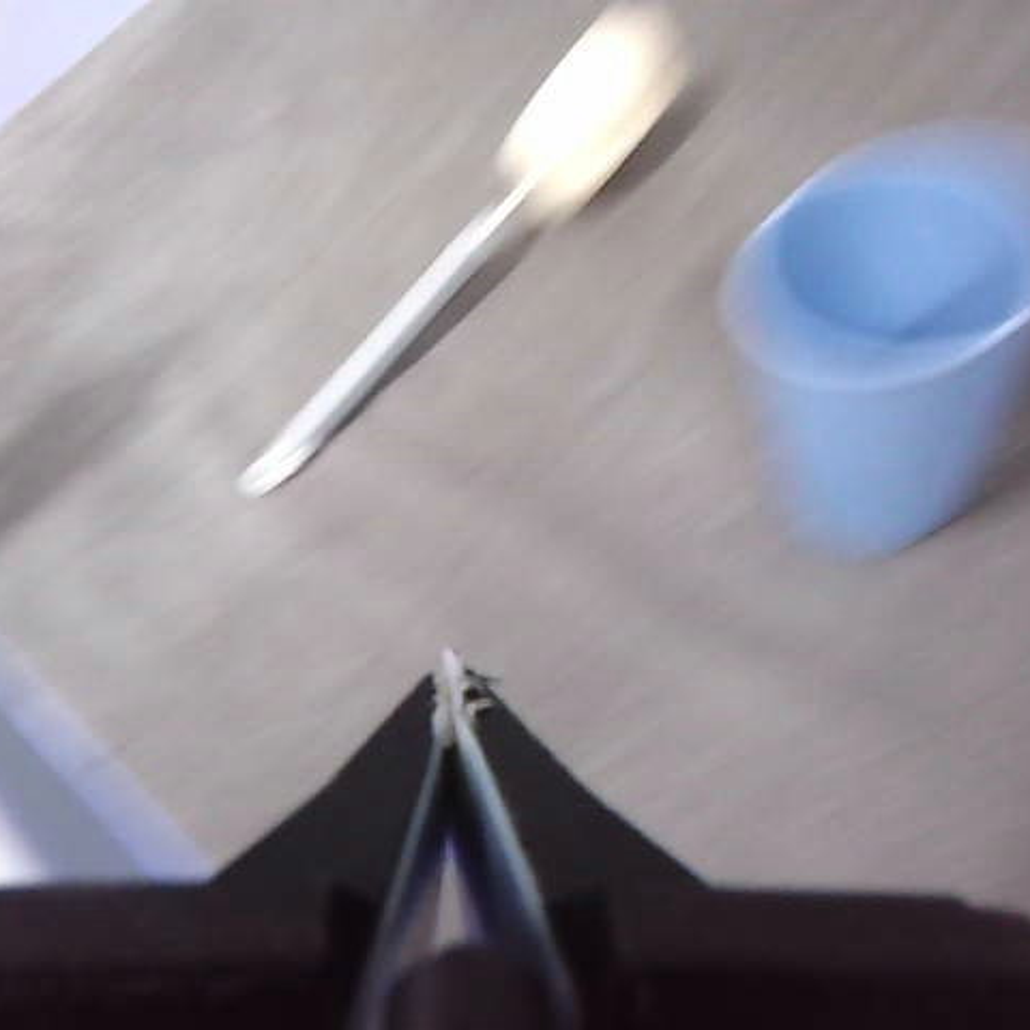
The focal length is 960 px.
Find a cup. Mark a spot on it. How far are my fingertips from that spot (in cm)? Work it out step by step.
Where the fingertips would meet: pixel (451, 698), depth ≈ 13.4 cm
Cup: pixel (891, 301), depth ≈ 32.3 cm
Forward = object depth - fingertip depth = 32.3 - 13.4 = 18.9 cm
Right of the fingertips ≈ 14.6 cm
Down from the fingertips ≈ -9.6 cm
Total distance = √(forward² + right² + down²) = √(18.9² + 14.6² + (-9.6)²) = 25.7 cm
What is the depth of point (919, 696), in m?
0.312
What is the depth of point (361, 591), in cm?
40.6
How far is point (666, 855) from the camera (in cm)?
8.5
